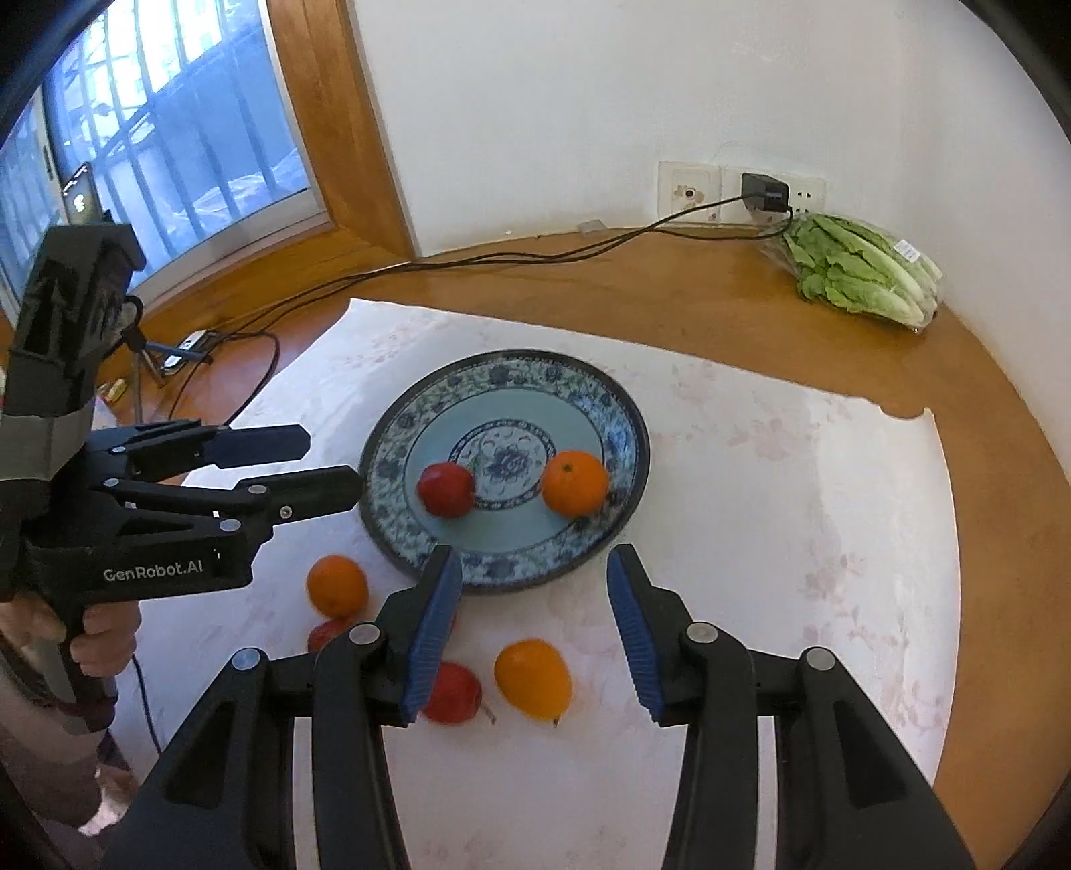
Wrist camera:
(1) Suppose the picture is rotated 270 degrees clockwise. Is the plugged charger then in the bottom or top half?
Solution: top
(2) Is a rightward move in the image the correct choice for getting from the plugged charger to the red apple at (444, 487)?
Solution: no
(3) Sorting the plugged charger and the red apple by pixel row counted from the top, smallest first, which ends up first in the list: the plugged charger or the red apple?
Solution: the plugged charger
